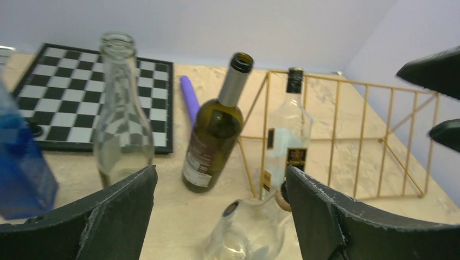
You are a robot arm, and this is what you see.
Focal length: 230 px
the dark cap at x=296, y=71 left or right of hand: right
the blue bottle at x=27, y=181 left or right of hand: left
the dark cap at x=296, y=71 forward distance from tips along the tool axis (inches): 11.1
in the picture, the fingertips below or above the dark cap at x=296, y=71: below
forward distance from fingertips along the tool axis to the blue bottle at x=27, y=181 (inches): 2.6
